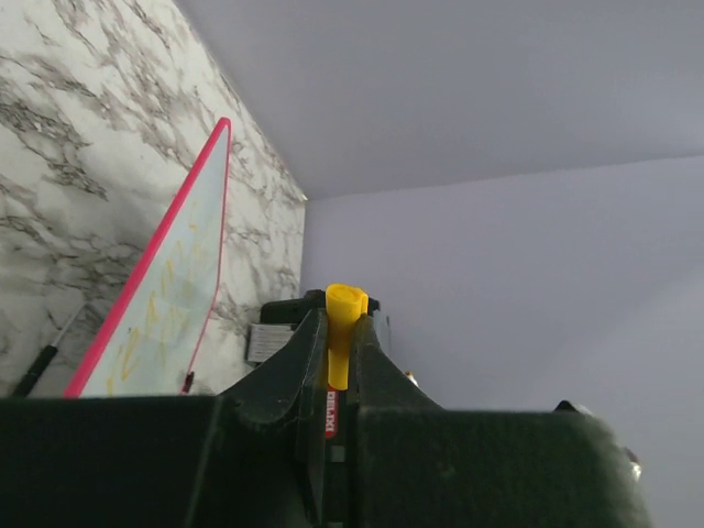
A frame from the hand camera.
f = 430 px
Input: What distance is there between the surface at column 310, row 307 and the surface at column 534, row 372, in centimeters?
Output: 45.5 centimeters
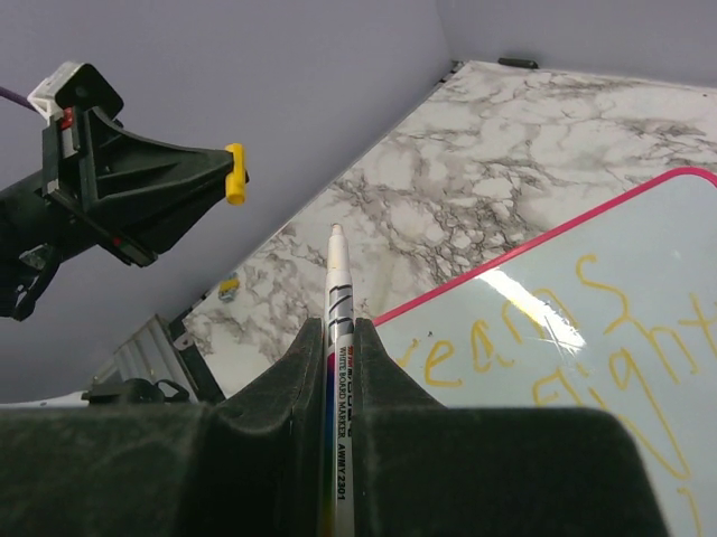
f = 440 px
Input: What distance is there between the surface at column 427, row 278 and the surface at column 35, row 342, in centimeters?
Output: 59.2 centimeters
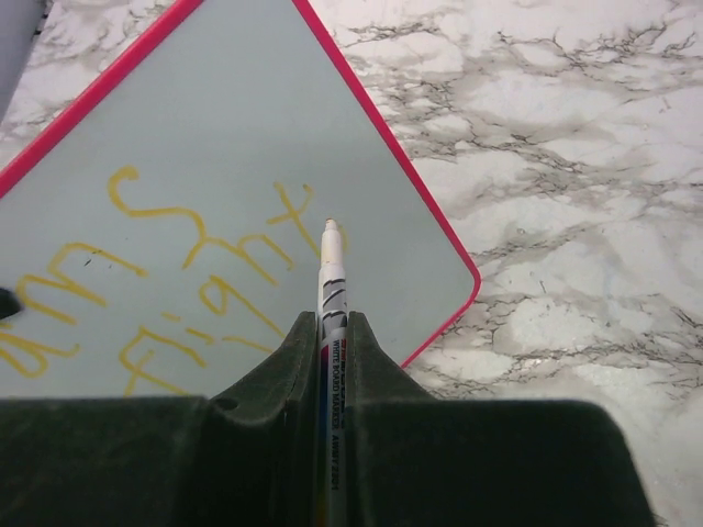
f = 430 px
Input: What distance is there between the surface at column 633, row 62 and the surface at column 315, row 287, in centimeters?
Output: 37.1 centimeters
